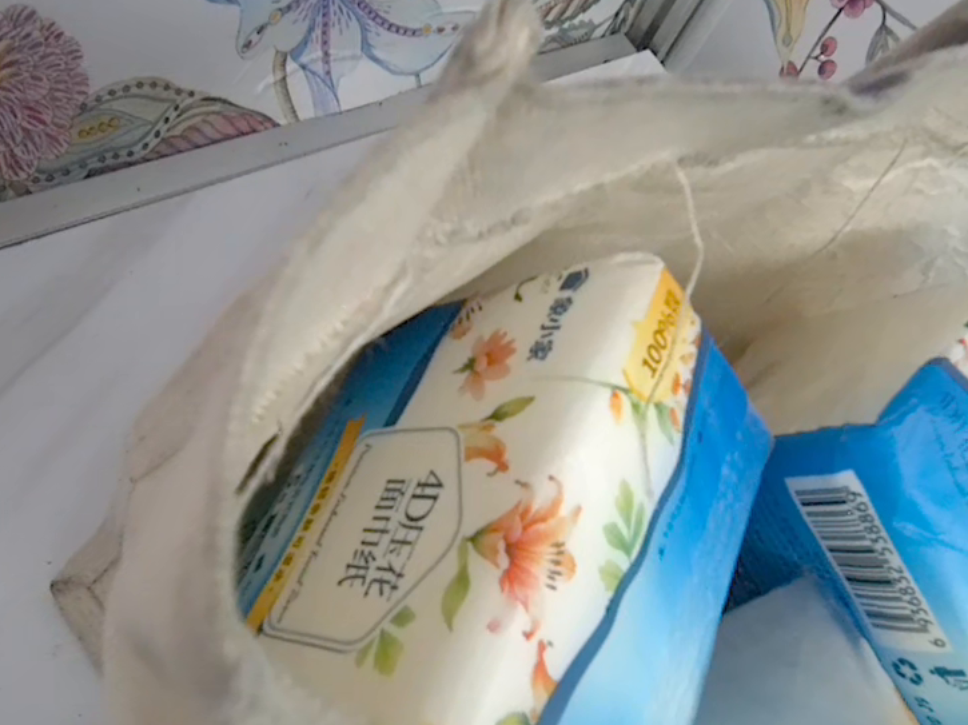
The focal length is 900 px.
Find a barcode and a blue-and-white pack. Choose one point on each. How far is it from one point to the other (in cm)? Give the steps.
Barcode: at (833, 504), depth ≈ 19.1 cm
Blue-and-white pack: at (949, 493), depth ≈ 18.9 cm
Difference across the image ≈ 2.4 cm
Depth difference = 19.1 − 18.9 = 0.2 cm
Total distance = √(difference across the image² + depth difference²) = √(2.4² + 0.2²) = 2.4 cm
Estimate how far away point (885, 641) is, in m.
0.20
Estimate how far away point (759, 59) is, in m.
0.63
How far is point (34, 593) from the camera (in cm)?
33.4
